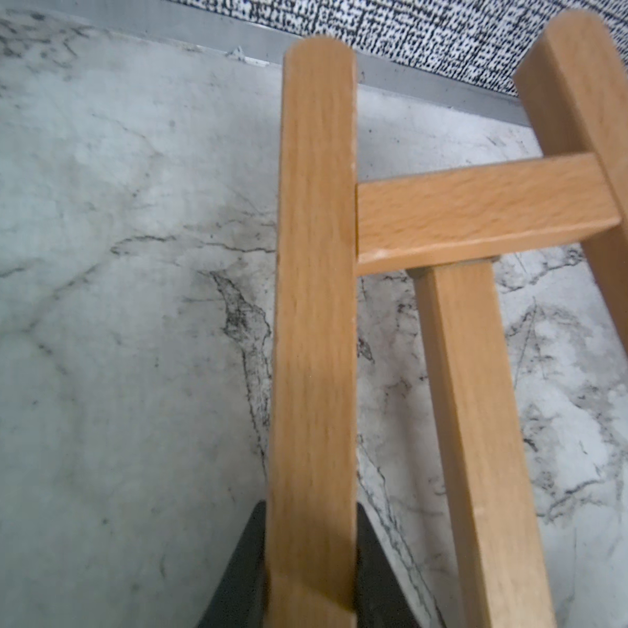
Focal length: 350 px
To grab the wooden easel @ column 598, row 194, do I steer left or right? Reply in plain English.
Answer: With the gripper as reference, the wooden easel @ column 598, row 194 sits to the right.
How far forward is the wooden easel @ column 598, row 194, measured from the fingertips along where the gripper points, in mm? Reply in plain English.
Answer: The gripper's remaining advance to be level with the wooden easel @ column 598, row 194 is 28 mm.
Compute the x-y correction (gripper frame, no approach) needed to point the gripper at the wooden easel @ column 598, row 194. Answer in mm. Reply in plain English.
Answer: To center the wooden easel @ column 598, row 194 on the tool axis, the gripper moves 73 mm to the right and 75 mm up.
